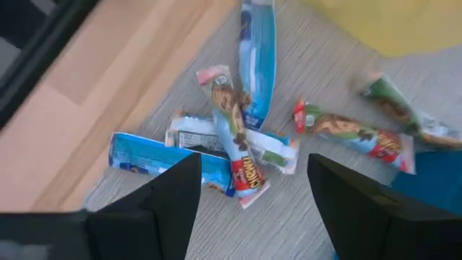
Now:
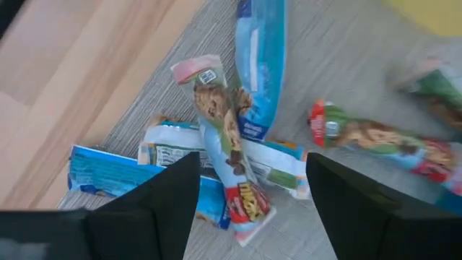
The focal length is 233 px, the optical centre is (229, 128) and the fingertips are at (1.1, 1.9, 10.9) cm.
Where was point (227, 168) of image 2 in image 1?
[234, 146]
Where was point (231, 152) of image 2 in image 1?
[237, 134]
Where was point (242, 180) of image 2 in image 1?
[245, 155]
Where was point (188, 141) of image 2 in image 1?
[204, 129]
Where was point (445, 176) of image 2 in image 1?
[394, 157]
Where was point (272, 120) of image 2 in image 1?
[266, 114]
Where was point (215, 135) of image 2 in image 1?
[225, 122]
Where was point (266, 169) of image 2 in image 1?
[261, 151]
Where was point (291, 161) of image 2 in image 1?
[280, 145]
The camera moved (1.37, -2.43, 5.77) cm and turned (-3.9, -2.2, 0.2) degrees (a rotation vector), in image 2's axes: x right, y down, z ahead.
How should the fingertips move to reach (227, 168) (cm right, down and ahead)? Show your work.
Match in image 1: (234, 146)
Lens distortion: small
Corrected for the turn = (234, 146) rotated by (3.9, 2.2, -0.2) degrees = (243, 130)
Parallax in y = 130 - 168 = -38 px
Pixels from centre = 130 - 128 = 2 px
Depth = (focal length * move down - pixels from centre * move ahead) / parallax = (233 * (-2.43) - 2 * 5.77) / (-38) = (-566.19 - 11.54) / (-38) = -577.73 / (-38) = 15.2 cm
Right of the camera = (x - centre x) * depth / focal length = (227 - 229) * 15.2 / 233 = -0.1 cm
Down from the camera = (y - centre y) * depth / focal length = (168 - 128) * 15.2 / 233 = 2.6 cm
Offset = (right, down, depth) - fingertips = (-0.1, 2.6, 15.2) - (1.1, 1.9, 10.9) = (-1.2, 0.7, 4.3) cm
Would the fingertips close on that exact spot? no
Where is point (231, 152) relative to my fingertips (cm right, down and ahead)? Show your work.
Match in image 1: (237, 134)
Lens distortion: small
Corrected for the turn = (237, 134) rotated by (3.9, 2.2, -0.2) degrees = (246, 118)
Parallax in y = 118 - 152 = -34 px
Pixels from centre = 118 - 128 = -10 px
Depth = (focal length * move down - pixels from centre * move ahead) / parallax = (233 * (-2.43) - (-10) * 5.77) / (-34) = (-566.19 - (-57.7)) / (-34) = -508.49 / (-34) = 15.0 cm
Right of the camera = (x - centre x) * depth / focal length = (231 - 229) * 15.0 / 233 = 0.1 cm
Down from the camera = (y - centre y) * depth / focal length = (152 - 128) * 15.0 / 233 = 1.5 cm
Offset = (right, down, depth) - fingertips = (0.1, 1.5, 15.0) - (1.1, 1.9, 10.9) = (-1.0, -0.4, 4.1) cm
Would the fingertips close on that exact spot? no
